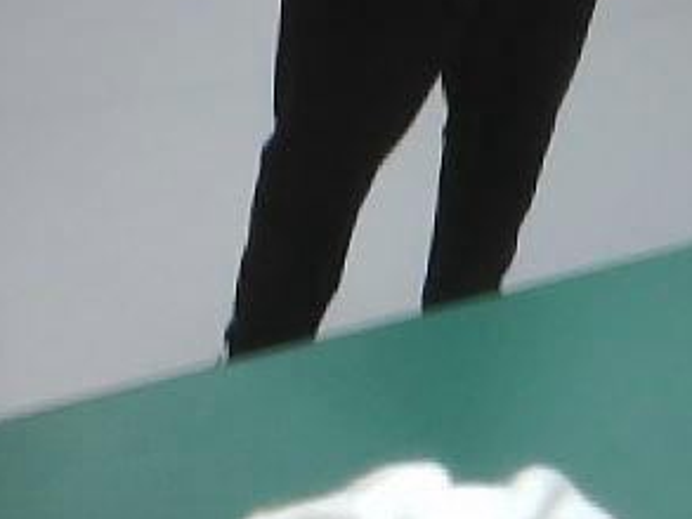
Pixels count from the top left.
[request] From the camera's point of view, which is nearer: the point at (327, 463) or the point at (312, 255)?
[reply] the point at (327, 463)
[request] Hey, which is nearer the camera, the point at (86, 29) or the point at (374, 71)?
[reply] the point at (374, 71)
[request] How far does the point at (516, 171) lie from the point of view of this shot?
[reply] about 145 centimetres
[request] what is distance of the point at (362, 255) to the camera
[reply] about 205 centimetres
[request] distance camera the point at (348, 69)
[reply] about 127 centimetres
